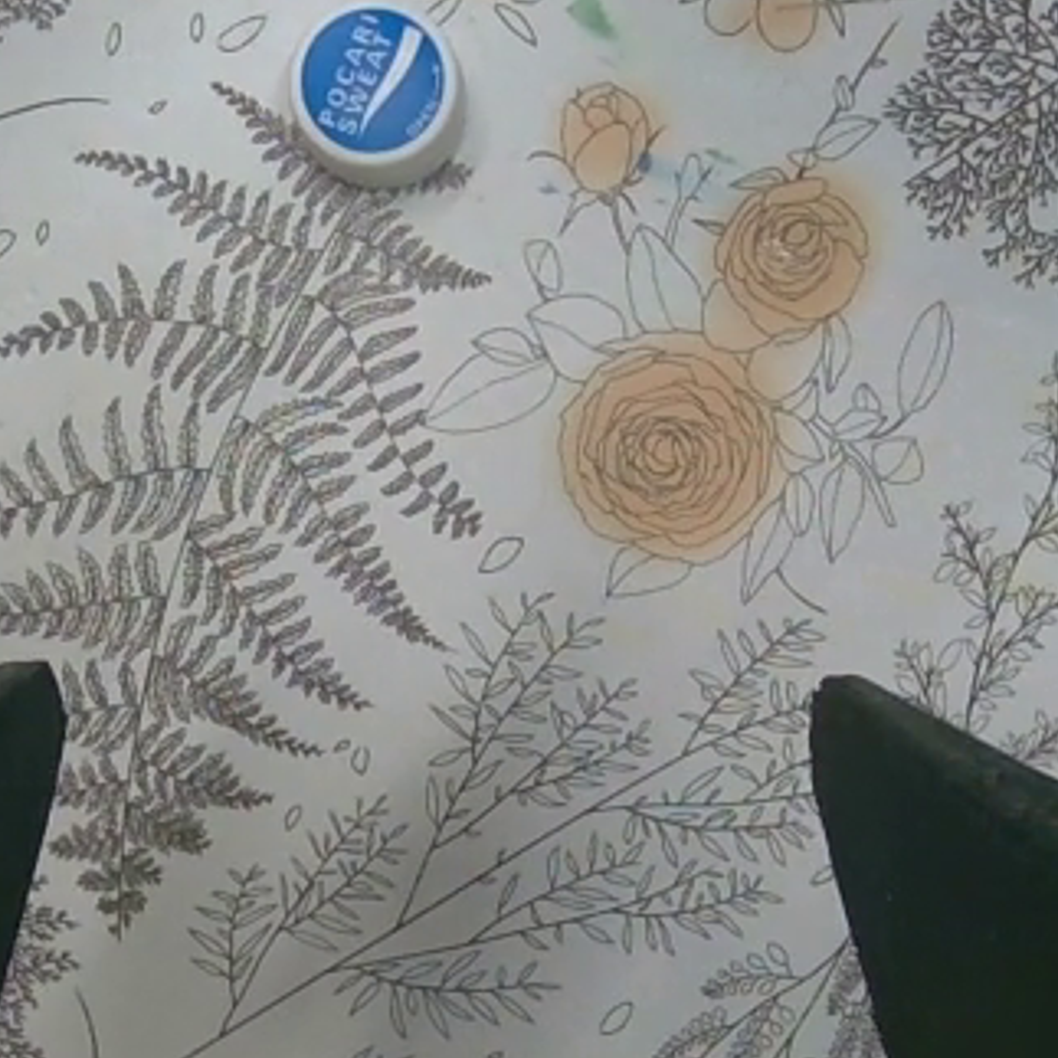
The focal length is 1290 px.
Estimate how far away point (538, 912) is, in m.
0.239
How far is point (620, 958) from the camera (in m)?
0.239
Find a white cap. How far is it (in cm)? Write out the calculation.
Pixel: (378, 76)
Edge pixels: (376, 4), (376, 188)
Size in pixels = 188 − 4 = 184 px
Physical size ≈ 3.0 cm
Distance = focal length × physical size ÷ size in pixels = 1290 × 3.0 ÷ 184 = 21.0 cm
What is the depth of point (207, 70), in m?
0.232
